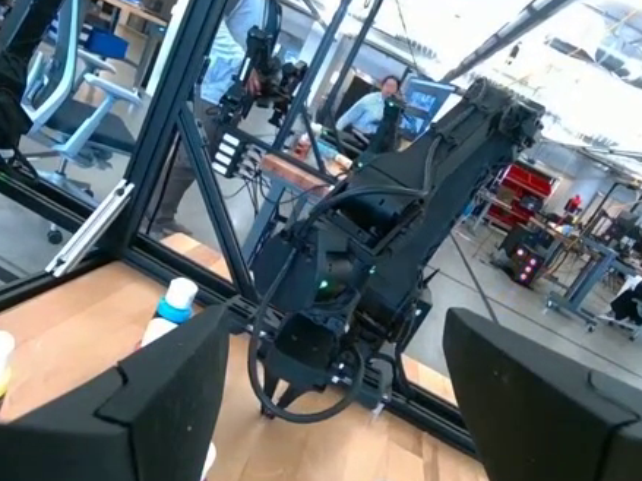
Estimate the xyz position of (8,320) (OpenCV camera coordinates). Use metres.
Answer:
(-0.305, 0.078, 0.445)

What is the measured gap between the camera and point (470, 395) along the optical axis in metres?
0.094

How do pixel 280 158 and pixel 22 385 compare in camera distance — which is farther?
pixel 280 158

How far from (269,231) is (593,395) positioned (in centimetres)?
187.8

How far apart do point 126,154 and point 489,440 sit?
94.21 inches

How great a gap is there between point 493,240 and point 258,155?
4152mm

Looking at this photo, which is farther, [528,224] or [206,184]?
[528,224]

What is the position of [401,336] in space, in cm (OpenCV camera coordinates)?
(10.1, 12.3, 60.8)

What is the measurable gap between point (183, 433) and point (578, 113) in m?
5.549

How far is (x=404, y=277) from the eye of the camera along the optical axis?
1.885ft

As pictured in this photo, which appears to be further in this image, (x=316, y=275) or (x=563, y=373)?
(x=316, y=275)

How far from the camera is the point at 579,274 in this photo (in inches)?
208.91

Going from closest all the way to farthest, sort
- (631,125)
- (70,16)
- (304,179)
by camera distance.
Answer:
(304,179) < (70,16) < (631,125)

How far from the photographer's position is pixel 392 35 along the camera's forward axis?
4.505 metres

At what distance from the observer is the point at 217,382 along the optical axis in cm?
9.3

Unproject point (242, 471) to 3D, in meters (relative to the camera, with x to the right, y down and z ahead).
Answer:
(-0.071, 0.208, 0.420)

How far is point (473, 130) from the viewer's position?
0.493 meters

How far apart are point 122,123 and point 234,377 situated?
6.975ft

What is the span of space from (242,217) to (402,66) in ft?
10.290

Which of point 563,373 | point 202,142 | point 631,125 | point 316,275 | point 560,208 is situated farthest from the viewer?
point 560,208

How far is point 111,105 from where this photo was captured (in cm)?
204.4

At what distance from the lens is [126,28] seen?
469.4 cm

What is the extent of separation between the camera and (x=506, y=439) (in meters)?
0.082
